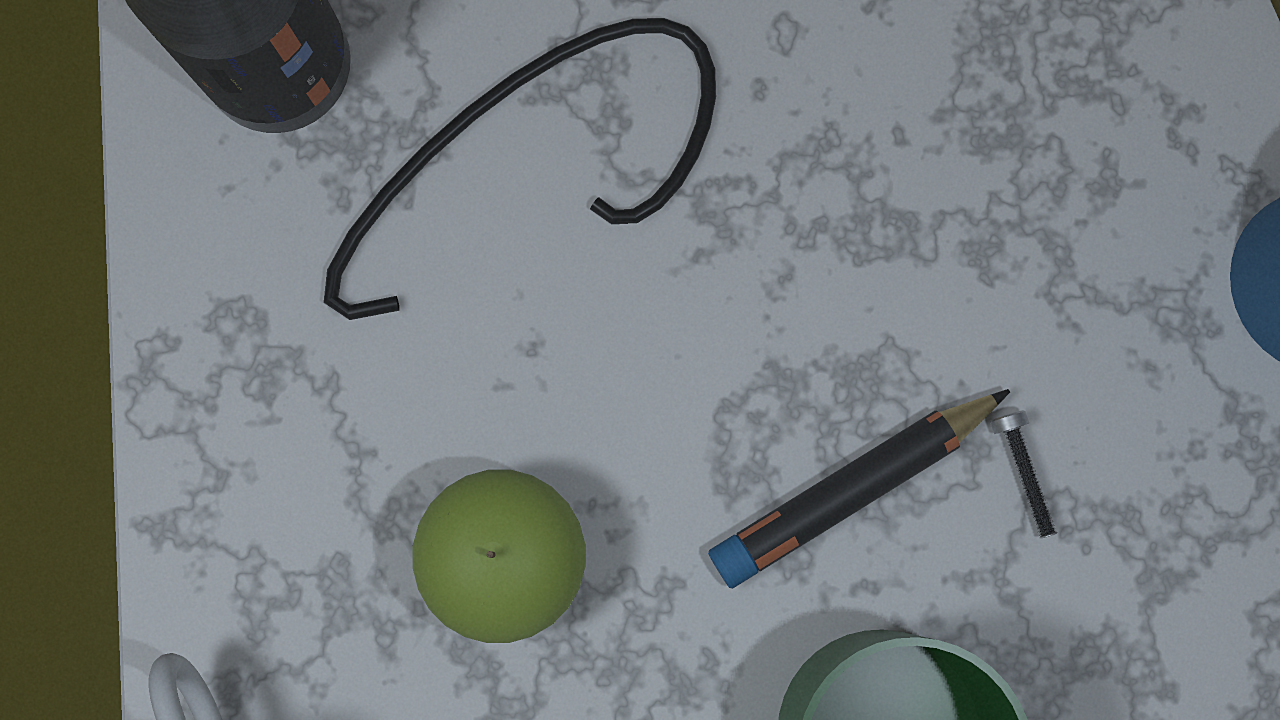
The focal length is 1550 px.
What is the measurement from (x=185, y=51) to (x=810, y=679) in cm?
33.2

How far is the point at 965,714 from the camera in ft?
2.083

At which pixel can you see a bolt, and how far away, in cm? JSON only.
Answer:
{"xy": [1025, 468], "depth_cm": 64.3}

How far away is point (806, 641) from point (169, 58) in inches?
14.64

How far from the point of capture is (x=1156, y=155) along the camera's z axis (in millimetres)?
671

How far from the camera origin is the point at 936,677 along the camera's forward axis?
0.637 m

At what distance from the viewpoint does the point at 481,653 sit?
642 millimetres

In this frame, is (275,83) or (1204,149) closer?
(275,83)

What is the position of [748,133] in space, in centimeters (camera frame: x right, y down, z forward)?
(4.7, -9.8, 67.2)

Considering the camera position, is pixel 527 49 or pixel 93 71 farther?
pixel 93 71

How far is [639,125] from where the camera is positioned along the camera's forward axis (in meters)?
0.673

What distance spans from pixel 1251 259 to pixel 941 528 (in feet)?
0.556

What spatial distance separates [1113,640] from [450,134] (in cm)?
35.1

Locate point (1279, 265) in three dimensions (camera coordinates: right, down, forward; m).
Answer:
(0.253, -0.037, 0.613)

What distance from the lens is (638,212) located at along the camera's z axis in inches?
26.02

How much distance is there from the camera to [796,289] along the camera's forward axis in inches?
26.11

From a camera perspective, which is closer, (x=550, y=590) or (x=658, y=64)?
(x=550, y=590)

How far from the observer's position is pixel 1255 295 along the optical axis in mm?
640
